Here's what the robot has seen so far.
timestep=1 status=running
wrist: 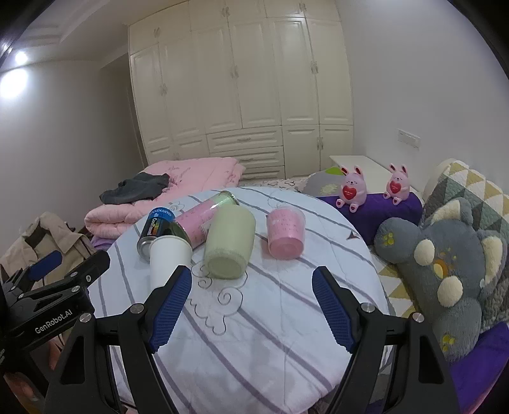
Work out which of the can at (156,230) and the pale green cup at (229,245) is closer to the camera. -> The pale green cup.
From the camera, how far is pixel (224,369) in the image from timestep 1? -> About 16.4 cm.
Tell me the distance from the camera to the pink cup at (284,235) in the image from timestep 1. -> About 28.4 cm.
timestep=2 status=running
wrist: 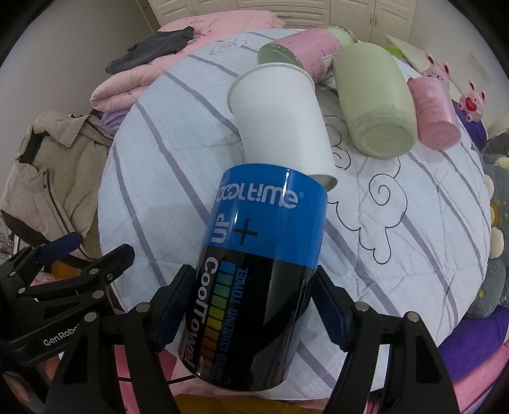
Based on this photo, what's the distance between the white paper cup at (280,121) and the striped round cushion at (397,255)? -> About 12.9 cm.
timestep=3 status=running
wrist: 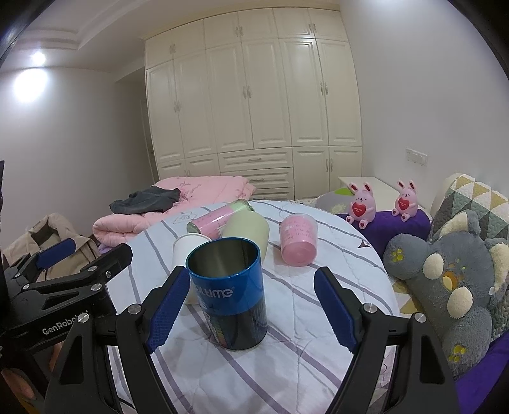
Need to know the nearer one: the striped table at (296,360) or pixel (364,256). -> The striped table at (296,360).
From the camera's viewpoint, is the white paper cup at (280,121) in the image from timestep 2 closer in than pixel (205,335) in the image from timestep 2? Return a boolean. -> False
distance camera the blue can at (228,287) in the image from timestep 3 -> About 13.9 cm.
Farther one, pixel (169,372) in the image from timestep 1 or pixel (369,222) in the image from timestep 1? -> Pixel (369,222) in the image from timestep 1.
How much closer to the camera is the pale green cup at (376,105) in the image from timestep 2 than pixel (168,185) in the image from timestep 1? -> 109.4 cm.
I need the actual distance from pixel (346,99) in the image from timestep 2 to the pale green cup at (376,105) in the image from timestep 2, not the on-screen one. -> About 3.1 cm.
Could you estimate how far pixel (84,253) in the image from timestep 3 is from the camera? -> About 65.6 cm.
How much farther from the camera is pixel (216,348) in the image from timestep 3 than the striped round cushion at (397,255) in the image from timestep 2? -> 6.1 cm.
